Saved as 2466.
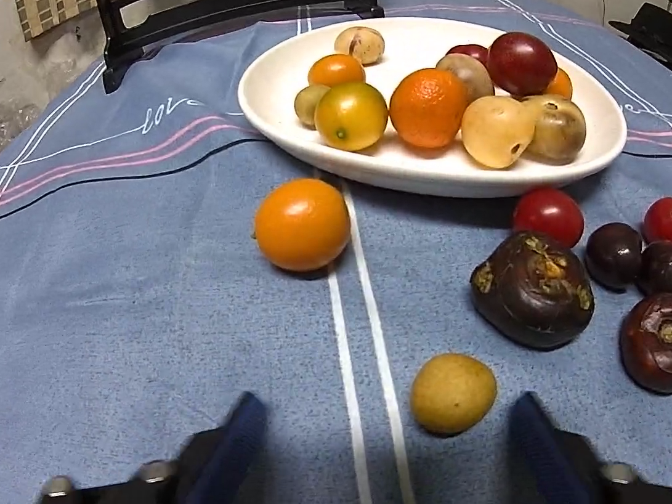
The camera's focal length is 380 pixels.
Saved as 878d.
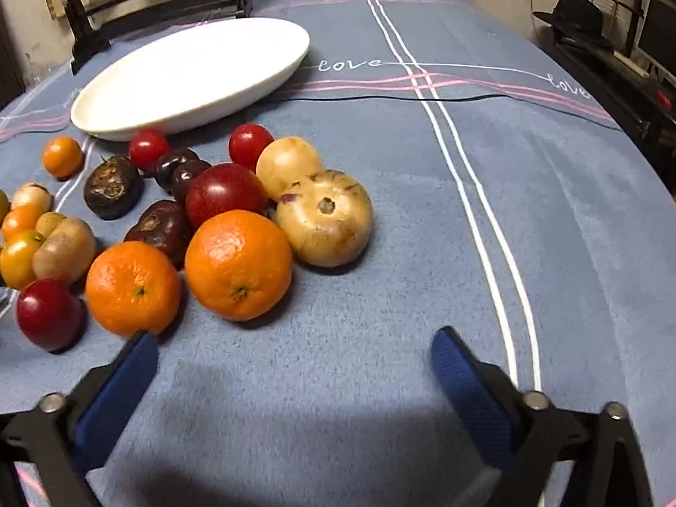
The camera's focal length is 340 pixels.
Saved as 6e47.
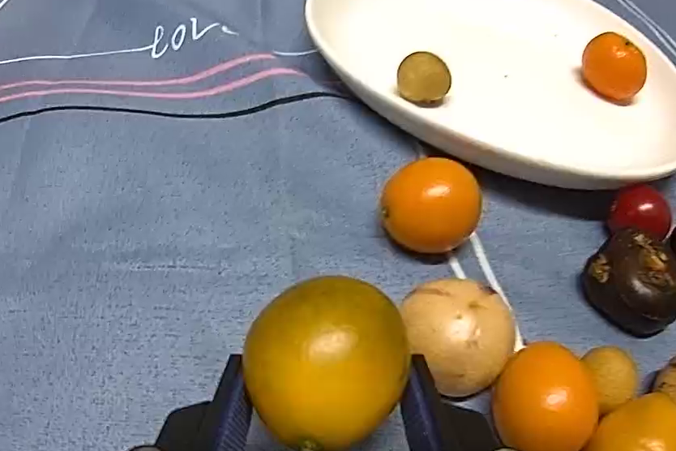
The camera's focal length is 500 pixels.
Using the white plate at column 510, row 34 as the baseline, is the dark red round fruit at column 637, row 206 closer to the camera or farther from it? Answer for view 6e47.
closer

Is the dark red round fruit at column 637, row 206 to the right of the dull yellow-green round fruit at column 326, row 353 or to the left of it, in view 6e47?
right

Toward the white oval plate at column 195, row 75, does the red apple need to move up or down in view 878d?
up

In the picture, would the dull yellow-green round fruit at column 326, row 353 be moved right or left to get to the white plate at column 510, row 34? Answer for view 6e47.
right

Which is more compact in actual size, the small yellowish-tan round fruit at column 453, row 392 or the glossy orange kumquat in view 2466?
small yellowish-tan round fruit

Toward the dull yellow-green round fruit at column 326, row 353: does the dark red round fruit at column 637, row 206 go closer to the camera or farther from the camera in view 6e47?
closer

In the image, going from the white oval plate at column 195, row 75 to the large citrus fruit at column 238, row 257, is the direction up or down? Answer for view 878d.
down

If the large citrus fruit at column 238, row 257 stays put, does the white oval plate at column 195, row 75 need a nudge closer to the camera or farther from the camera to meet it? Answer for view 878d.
closer

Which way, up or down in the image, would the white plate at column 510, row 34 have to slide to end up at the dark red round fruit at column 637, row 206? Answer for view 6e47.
down

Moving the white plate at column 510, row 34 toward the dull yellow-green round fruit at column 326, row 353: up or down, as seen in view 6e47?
down

